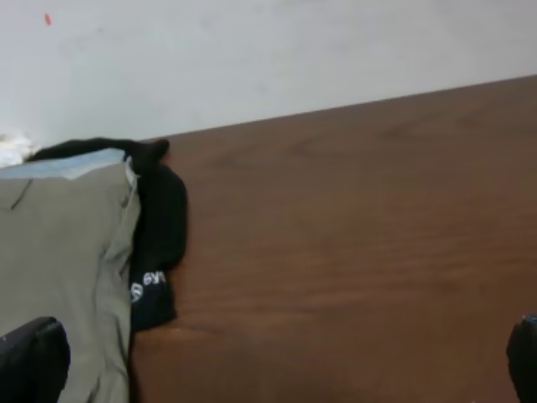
the grey cloth at pixel [0, 252] camera depth: 36.9 centimeters
the grey cloth at pixel [0, 252] L-R distance from jaws: left: 23.1 centimeters
